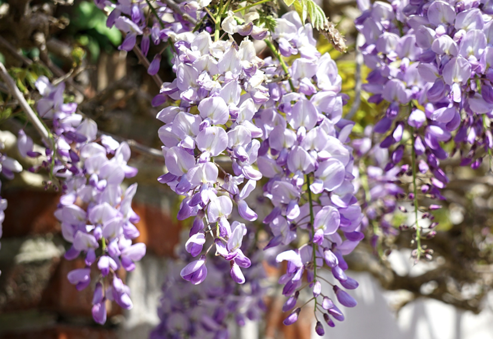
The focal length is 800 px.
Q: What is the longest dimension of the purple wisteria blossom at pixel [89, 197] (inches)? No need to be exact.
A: 8in.
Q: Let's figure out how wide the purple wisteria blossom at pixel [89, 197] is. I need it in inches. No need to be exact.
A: 3in.
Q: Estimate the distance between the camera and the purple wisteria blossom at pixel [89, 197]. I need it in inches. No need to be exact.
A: 25in.
